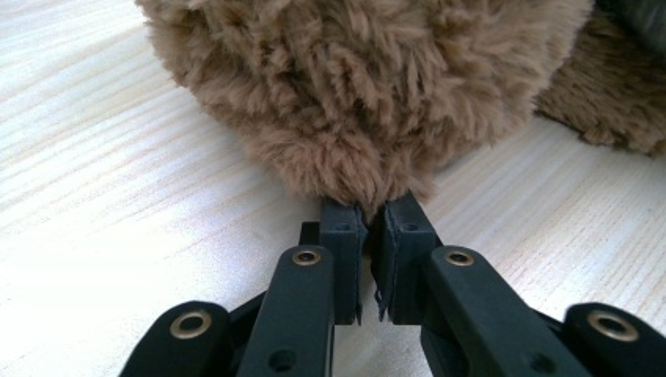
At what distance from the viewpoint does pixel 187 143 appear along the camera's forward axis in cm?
13.4

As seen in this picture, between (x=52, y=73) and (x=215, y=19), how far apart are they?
12.1 cm

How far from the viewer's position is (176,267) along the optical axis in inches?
4.23

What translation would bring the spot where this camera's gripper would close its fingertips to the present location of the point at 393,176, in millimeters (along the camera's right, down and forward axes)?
(6, -11, -26)

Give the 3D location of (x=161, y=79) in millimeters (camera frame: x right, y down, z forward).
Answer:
(-77, -49, 152)

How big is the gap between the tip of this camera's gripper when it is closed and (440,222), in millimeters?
30

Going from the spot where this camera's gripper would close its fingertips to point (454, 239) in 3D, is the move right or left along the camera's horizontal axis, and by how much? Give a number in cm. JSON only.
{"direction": "right", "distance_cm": 3.3}

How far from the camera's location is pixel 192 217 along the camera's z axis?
11.7 cm

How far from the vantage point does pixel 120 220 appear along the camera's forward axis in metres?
0.115

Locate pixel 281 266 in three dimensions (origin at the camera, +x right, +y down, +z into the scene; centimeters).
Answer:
(-1.0, 1.5, 6.6)

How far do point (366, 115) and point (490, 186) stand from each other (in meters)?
0.075

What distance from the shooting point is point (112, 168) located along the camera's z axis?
0.125 metres

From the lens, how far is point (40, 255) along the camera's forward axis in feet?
0.350

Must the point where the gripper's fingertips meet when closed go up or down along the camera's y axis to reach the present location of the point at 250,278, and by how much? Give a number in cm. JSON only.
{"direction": "down", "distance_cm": 2.1}

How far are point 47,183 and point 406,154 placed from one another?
0.125 metres

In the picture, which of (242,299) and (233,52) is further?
(242,299)

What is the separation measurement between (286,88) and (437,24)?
0.036m

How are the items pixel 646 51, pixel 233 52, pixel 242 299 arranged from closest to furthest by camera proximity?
pixel 233 52
pixel 242 299
pixel 646 51

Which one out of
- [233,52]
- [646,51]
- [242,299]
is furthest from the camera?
[646,51]

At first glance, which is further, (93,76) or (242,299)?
(93,76)

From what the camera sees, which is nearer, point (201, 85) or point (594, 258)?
point (201, 85)

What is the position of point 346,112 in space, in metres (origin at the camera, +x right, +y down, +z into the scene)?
(0.003, -0.018, 0.082)

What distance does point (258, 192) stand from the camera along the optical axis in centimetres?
12.4

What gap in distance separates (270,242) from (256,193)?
2.0 cm

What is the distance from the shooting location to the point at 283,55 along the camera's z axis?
0.077 m

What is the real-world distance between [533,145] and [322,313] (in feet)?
0.431

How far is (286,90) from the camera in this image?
0.267 feet
